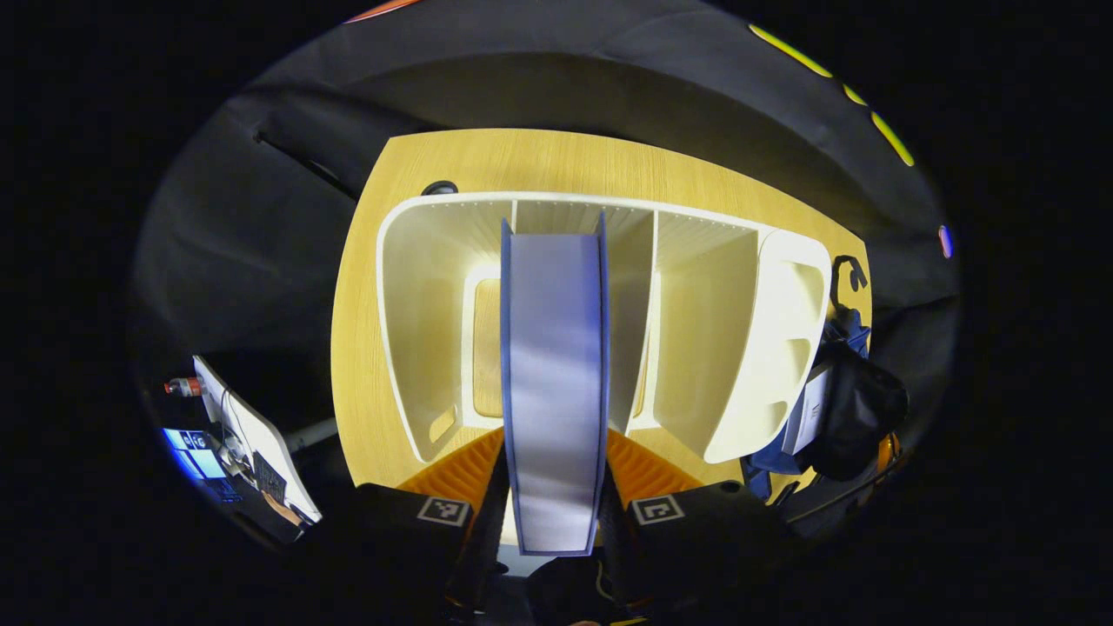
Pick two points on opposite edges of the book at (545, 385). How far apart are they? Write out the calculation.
Real span ≈ 3.9 cm
Endpoints: (502, 385), (609, 385)
Apparent span = 609 - 502 = 107 px
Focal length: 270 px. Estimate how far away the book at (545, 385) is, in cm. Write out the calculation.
Distance from the camera = focal length * real span / apparent span = 270 * 3.9 / 107 = 9.8 cm
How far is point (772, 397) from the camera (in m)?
0.17
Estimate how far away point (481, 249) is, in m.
0.24
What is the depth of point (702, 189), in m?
0.33
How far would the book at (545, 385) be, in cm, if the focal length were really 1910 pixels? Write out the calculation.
Distance from the camera = focal length * real span / apparent span = 1910 * 3.9 / 107 = 69.6 cm
